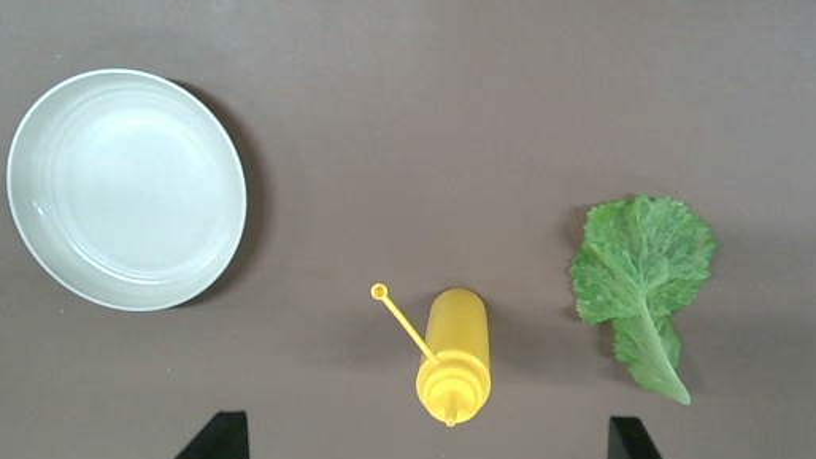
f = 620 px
forward reach from the gripper tips to the yellow bottle near (x=454, y=377) (centimeters) ... 21.1
sideways alignment to the yellow bottle near (x=454, y=377) (centimeters) ... 0.1 right
